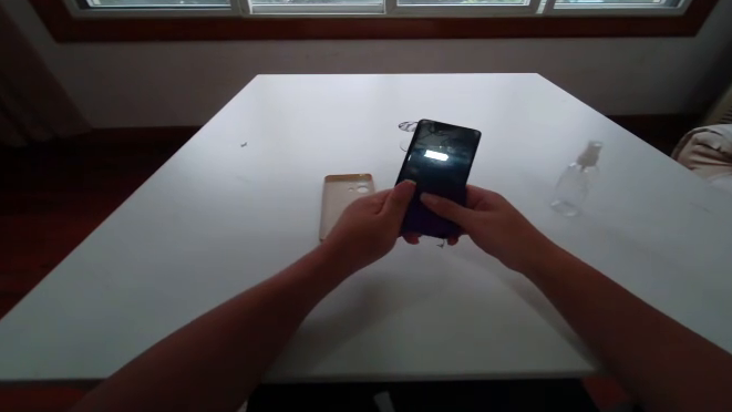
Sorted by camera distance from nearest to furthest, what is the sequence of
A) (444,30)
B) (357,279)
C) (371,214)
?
(371,214) < (357,279) < (444,30)

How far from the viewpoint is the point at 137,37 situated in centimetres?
157.2

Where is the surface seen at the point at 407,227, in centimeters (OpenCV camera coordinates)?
(4.4, 2.8, 37.6)

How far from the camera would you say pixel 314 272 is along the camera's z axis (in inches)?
13.33

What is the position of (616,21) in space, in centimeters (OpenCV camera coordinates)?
(133.3, -126.8, 154.4)

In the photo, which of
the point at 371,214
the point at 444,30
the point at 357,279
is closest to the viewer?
the point at 371,214

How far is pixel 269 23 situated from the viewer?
1.50 metres

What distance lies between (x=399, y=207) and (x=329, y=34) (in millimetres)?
1632

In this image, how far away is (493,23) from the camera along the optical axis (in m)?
1.47

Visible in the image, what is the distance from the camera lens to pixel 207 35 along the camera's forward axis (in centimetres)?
156.4

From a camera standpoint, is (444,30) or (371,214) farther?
(444,30)

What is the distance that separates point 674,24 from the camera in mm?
1556

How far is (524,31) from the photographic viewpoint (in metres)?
1.56

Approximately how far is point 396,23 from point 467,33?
383 mm

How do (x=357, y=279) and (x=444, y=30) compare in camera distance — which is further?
(x=444, y=30)

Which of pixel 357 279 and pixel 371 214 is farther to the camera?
pixel 357 279

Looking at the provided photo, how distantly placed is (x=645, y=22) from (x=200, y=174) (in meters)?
2.37

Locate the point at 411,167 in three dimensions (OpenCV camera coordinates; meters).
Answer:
(0.049, -0.055, 0.368)

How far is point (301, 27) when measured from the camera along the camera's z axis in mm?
1509

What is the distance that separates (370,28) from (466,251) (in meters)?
1.60

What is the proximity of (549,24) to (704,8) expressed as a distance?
0.83 m

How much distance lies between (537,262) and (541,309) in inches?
3.95

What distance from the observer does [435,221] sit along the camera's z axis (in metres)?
0.38
